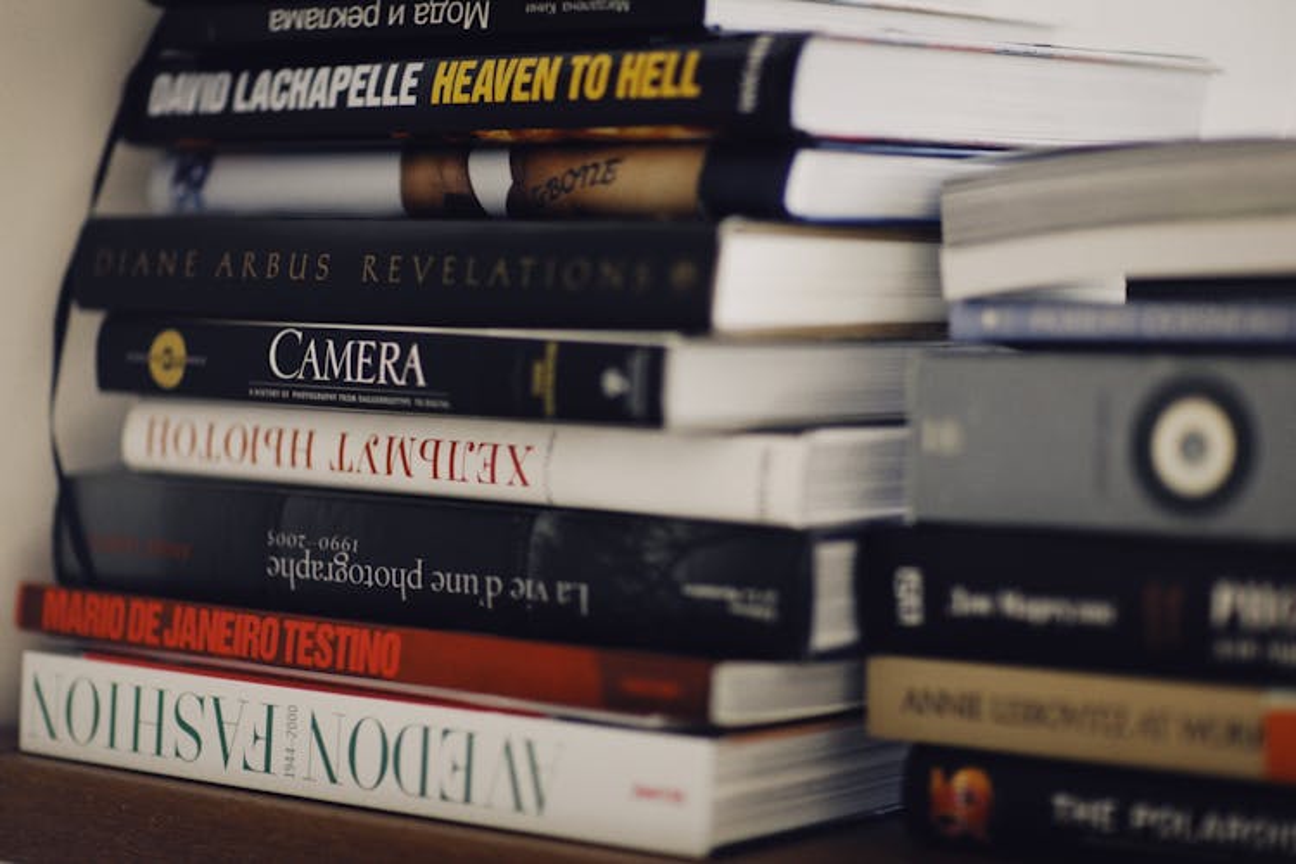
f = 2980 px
Question: check: width of the navy blue book spine at (444,565) < 0.09 m?
Answer: yes

Question: Would a 0.04 m slot accommodate the red book spine at (374,652) widthwise?
Answer: yes

Question: How big is the navy blue book spine at (444,565) along its longest side? Answer in metres.
Answer: 0.32 m

Question: Before I go further, how long is the white book cover at (406,756)? Answer in metres.
Answer: 0.35 m

Question: How wide is the white book spine at (479,457) from the gripper's point of view? Answer in metres.
Answer: 0.03 m

Question: Between the white book cover at (406,756) and the navy blue book spine at (444,565), how far is it? Answer in metres.
Answer: 0.08 m

